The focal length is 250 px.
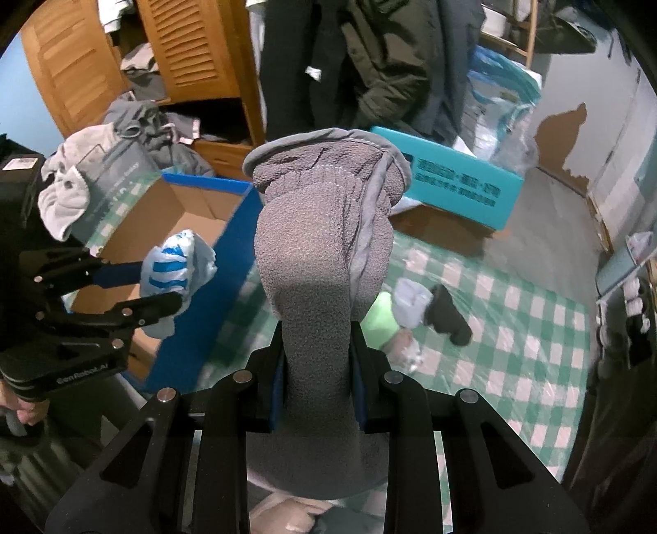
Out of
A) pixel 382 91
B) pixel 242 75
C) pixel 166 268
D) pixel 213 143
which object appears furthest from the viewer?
pixel 213 143

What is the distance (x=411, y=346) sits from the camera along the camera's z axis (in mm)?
297

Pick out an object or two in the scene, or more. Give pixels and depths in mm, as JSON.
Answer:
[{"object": "box", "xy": [180, 221], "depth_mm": 469}, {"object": "dark sock", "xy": [447, 316], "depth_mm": 301}, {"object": "grey fleece glove", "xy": [324, 247], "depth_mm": 101}]

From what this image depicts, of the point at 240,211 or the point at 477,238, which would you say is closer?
the point at 240,211

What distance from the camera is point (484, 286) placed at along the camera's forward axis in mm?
338

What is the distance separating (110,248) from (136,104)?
73.9cm

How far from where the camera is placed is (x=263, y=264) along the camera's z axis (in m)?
0.10

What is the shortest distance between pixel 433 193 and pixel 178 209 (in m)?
0.53

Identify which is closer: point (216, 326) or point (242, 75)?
point (216, 326)

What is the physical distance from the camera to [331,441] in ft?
0.28

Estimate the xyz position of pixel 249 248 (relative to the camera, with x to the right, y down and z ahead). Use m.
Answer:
(-0.103, -0.025, 0.370)

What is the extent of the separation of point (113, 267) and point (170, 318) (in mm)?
62

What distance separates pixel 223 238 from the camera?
0.30 metres

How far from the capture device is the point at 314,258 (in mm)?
100

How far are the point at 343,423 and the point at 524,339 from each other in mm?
384

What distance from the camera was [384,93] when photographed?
389 millimetres

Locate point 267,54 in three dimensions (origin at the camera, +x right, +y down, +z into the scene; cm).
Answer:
(-11.9, -49.8, 43.3)

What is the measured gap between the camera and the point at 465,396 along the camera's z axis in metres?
0.06
